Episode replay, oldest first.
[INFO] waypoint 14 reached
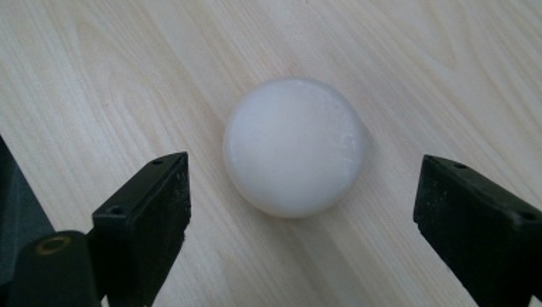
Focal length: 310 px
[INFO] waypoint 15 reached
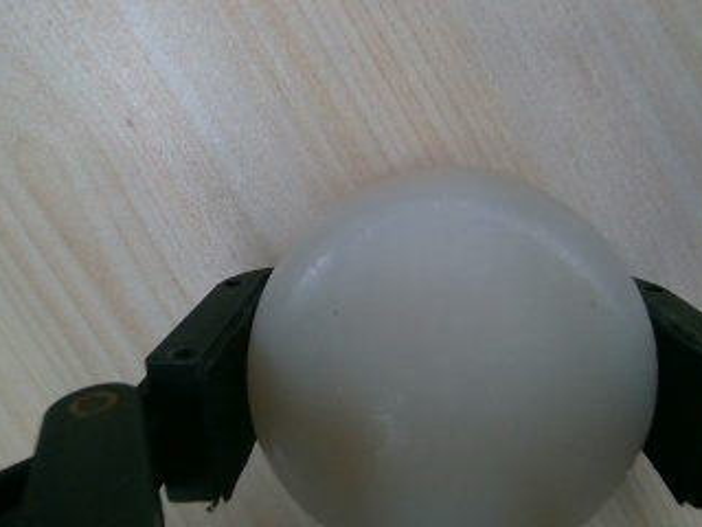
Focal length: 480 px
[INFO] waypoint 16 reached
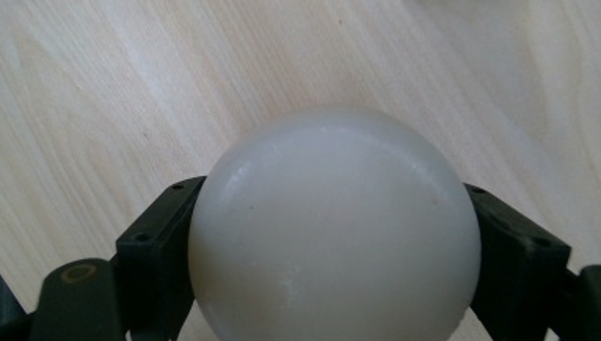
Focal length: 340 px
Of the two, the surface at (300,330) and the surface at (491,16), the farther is the surface at (491,16).
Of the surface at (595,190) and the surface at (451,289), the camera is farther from the surface at (595,190).
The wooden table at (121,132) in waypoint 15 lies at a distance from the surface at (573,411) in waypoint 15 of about 103 mm.
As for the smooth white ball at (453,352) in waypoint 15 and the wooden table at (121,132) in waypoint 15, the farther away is the wooden table.
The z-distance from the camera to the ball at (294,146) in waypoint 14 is 137 mm.
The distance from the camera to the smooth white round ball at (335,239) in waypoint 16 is 69 mm.
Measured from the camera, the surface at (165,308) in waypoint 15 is 112 mm away.
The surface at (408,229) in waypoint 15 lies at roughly 69 mm from the camera.
